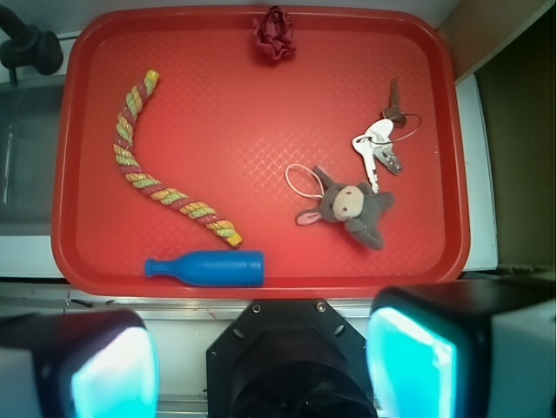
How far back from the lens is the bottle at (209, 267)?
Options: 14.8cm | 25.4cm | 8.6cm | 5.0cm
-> 25.4cm
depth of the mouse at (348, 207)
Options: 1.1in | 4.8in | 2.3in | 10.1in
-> 10.1in
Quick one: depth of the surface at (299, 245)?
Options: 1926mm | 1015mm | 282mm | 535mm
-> 282mm
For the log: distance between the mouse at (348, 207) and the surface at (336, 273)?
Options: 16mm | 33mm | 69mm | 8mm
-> 69mm
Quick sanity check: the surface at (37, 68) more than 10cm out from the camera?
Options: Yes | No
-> Yes
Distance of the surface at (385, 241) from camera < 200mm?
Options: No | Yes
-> No
